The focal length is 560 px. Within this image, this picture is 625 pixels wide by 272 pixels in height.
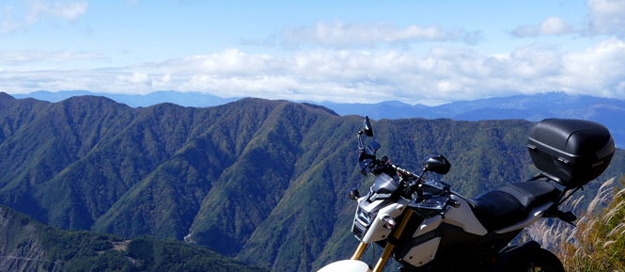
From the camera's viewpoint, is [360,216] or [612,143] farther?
[612,143]

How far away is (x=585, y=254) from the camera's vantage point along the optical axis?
825 cm

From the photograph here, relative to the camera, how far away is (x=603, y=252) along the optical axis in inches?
323

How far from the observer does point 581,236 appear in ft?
27.6

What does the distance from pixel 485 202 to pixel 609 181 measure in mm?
4425

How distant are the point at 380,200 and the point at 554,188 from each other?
2065 millimetres

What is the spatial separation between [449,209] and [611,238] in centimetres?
527

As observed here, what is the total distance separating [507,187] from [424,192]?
145 centimetres

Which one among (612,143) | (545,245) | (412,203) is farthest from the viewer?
(545,245)

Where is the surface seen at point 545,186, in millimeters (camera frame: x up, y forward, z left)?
(-513, 5862, -2344)

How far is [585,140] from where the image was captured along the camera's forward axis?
5.75 m

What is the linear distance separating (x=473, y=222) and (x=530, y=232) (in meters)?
2.77

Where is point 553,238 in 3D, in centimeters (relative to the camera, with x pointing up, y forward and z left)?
(-149, 843, -347)

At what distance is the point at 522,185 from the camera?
20.0 ft

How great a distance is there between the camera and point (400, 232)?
16.2 feet

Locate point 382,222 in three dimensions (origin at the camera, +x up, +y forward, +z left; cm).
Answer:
(-73, 476, -58)

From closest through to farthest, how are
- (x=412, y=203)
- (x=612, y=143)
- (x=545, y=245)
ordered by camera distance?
(x=412, y=203) → (x=612, y=143) → (x=545, y=245)

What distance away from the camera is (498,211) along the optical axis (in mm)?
5430

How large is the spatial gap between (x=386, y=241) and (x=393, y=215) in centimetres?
36

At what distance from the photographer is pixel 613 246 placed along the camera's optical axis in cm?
994

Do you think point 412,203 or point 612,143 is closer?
point 412,203

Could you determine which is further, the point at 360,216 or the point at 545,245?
the point at 545,245

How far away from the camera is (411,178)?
498 cm
